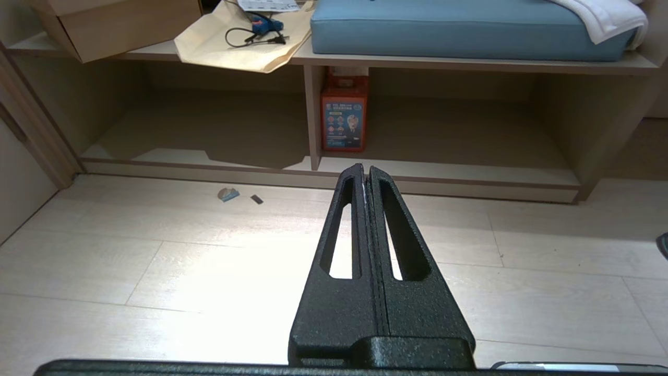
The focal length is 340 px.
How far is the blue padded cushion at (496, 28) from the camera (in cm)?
73.9
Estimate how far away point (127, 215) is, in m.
1.018
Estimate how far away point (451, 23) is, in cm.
75.4
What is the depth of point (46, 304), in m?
0.810
